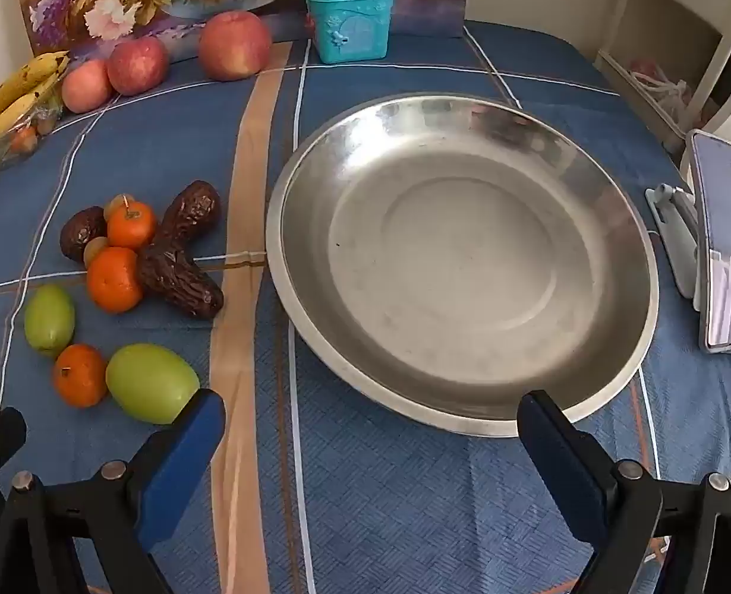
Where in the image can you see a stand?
(721,238)

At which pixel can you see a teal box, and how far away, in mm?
(349,21), 265 mm

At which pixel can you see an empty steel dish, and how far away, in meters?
(460, 262), 0.202 meters

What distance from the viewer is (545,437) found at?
3.23 inches

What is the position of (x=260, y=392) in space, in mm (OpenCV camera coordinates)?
(-51, 47, 169)

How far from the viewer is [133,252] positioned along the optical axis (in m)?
0.179

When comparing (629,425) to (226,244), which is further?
(226,244)

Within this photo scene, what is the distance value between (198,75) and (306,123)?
0.182 metres

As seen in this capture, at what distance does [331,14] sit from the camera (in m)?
0.254

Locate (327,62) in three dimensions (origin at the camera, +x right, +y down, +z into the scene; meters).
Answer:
(-0.038, -0.231, 0.305)

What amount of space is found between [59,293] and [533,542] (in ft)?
0.977

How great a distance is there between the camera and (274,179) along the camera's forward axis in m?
0.228

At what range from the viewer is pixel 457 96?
22.7 cm

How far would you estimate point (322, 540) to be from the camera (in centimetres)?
13.6

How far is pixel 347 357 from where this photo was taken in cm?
14.8

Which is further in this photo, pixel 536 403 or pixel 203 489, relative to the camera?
pixel 203 489

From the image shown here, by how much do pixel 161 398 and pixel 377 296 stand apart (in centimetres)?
11.9

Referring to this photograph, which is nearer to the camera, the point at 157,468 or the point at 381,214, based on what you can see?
the point at 157,468

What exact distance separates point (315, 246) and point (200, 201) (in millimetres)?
75

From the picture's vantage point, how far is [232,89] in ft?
0.920
